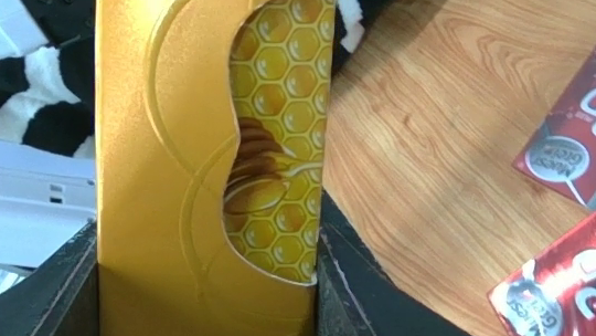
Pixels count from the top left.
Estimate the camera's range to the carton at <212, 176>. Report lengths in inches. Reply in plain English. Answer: The camera sees the carton at <212, 176> at a depth of 4 in.
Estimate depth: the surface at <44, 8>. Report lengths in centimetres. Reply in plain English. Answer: Along the camera's viewing axis, the surface at <44, 8> is 32 cm out.
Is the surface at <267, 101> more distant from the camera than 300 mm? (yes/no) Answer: No
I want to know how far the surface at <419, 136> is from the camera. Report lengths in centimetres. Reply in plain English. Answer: The distance from the camera to the surface at <419, 136> is 55 cm.
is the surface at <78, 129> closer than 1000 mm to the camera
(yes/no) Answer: Yes
